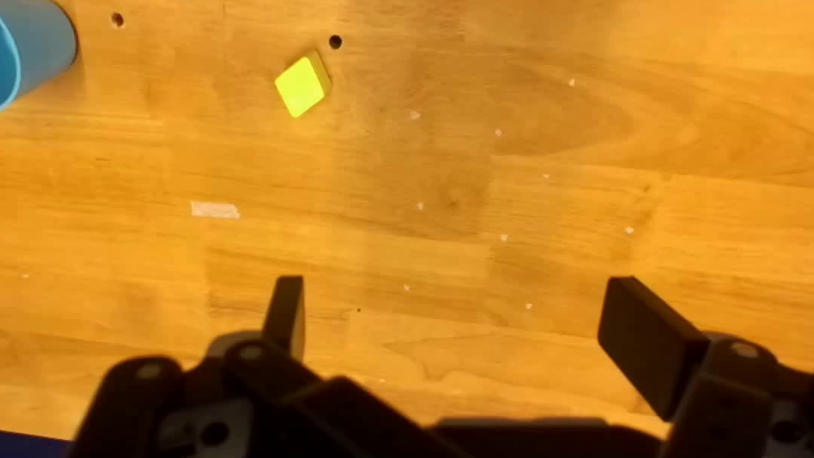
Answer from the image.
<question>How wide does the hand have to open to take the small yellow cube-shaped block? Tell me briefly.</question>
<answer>roughly 35 millimeters</answer>
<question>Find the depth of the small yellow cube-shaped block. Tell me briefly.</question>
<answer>Depth: 371 millimeters.</answer>
